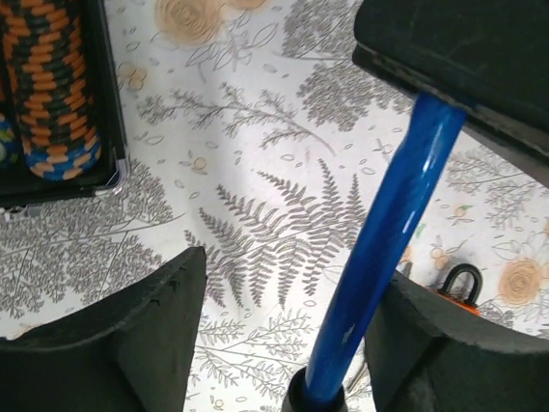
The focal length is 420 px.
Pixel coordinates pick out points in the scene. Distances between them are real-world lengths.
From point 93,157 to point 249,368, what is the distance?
0.19 m

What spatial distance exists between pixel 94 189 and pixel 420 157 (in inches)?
7.51

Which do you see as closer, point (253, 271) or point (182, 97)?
point (182, 97)

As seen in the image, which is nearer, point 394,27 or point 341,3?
point 394,27

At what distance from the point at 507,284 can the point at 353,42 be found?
23.1cm

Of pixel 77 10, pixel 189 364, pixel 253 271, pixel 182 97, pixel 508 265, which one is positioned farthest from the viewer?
pixel 508 265

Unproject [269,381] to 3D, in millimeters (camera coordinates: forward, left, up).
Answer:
(314, 3, -133)

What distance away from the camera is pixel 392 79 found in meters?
0.10

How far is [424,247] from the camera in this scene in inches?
12.41

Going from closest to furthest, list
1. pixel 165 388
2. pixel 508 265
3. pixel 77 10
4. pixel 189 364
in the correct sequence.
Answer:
pixel 165 388, pixel 189 364, pixel 77 10, pixel 508 265

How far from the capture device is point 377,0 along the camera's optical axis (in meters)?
0.08

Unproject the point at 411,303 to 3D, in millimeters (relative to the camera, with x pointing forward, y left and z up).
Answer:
(92, -31, -22)

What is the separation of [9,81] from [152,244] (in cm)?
12.4

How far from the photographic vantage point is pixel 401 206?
0.294 ft

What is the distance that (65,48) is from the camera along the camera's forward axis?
0.21 meters

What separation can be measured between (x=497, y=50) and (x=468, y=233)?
273 millimetres

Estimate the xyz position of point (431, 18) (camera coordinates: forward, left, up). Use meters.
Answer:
(0.078, -0.030, 0.036)

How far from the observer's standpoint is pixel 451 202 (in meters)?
0.31

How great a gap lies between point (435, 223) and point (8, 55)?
0.957 ft

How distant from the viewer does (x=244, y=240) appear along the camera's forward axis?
0.29 meters

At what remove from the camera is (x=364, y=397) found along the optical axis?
0.33 m

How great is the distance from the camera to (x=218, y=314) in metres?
0.30
